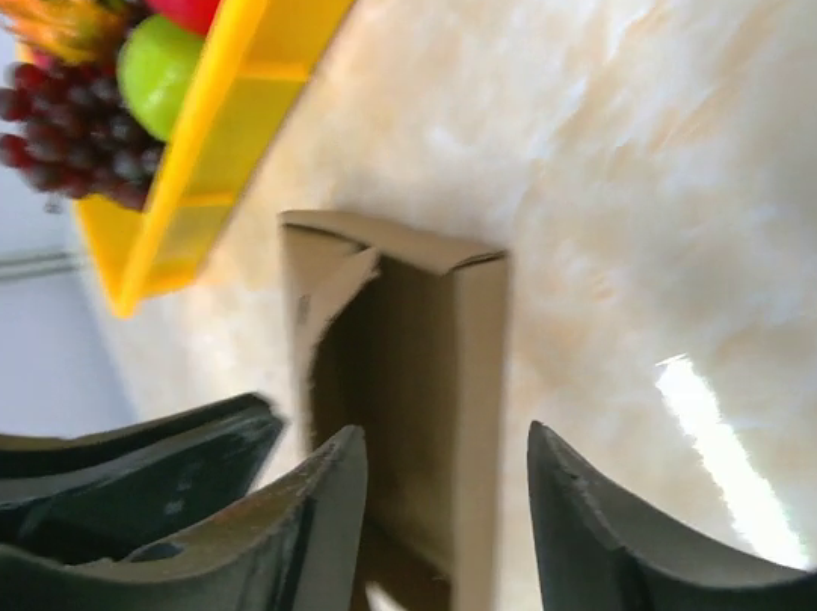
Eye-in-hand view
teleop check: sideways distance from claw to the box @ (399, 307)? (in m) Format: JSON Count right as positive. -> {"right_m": -0.025}
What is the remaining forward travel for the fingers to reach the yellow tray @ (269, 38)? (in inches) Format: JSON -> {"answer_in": 7.6}
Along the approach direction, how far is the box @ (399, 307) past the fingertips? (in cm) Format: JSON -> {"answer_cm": 11.7}
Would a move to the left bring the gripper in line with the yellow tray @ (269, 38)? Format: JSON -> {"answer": true}
